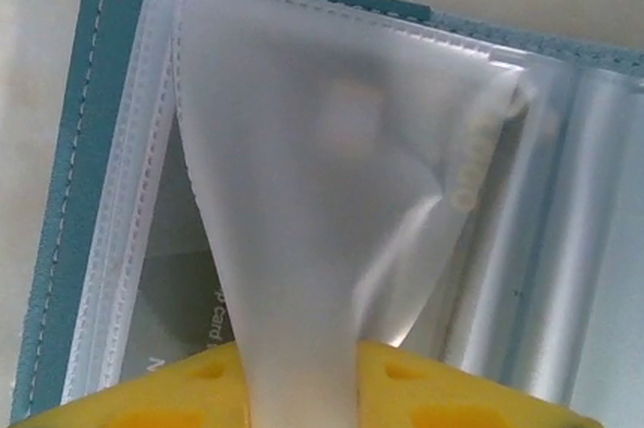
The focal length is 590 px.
[request] Should a rope on the grey credit card @ (x=177, y=298) be pulled leftwards to centre it in the frame?
1. no
2. yes
[reply] 1
[request] If one arm comes in from the left edge of the photo and another from the right, which arm is nearer to the card holder @ (x=63, y=234), right or left?
1. right
2. left
[reply] 2
